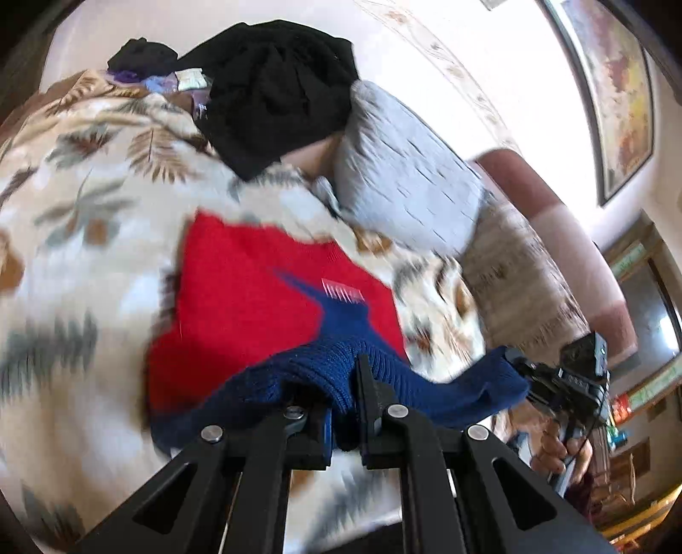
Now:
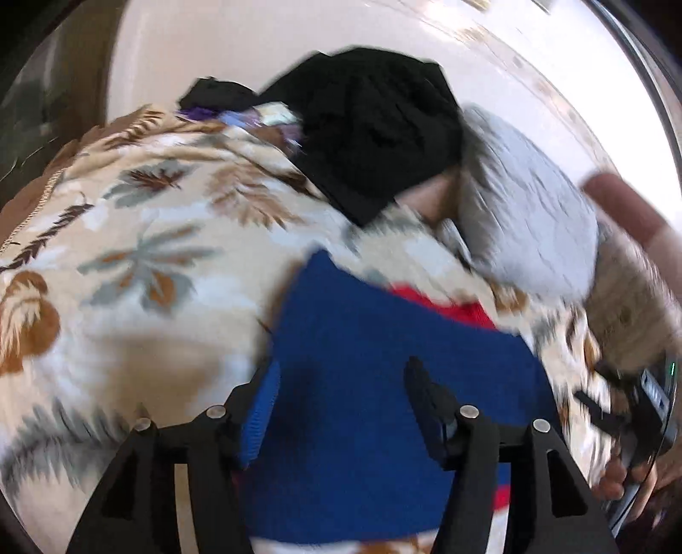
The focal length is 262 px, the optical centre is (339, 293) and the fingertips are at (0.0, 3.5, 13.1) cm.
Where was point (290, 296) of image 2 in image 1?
[187, 234]
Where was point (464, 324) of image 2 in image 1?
[323, 258]
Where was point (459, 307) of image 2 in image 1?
[320, 245]
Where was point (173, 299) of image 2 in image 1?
[104, 240]
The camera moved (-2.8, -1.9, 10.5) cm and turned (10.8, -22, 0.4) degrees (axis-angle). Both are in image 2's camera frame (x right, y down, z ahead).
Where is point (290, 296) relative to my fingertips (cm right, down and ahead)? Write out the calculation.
In image 1: (187, 234)
Lens distortion: too large to triangulate
Estimated depth ≈ 21.9 cm
Right of the camera = (x - centre x) × depth / focal length = (290 - 339) × 21.9 / 262 = -4.1 cm
Down from the camera = (y - centre y) × depth / focal length = (296 - 293) × 21.9 / 262 = 0.3 cm
From the fingertips = (right, down, depth) - fingertips = (-4.1, 0.3, 21.9) - (0.0, 3.5, 13.1) = (-4.1, -3.2, 8.8) cm
Would closing now pinch that exact spot? no
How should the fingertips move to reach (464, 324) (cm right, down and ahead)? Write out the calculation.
In image 1: (323, 258)
Lens distortion: too large to triangulate
Estimated depth ≈ 30.2 cm
Right of the camera ≈ 15.7 cm
Down from the camera ≈ 3.8 cm
From the fingertips = (right, down, depth) - fingertips = (15.7, 3.8, 30.2) - (0.0, 3.5, 13.1) = (15.7, 0.3, 17.1) cm
Would closing now pinch that exact spot? no
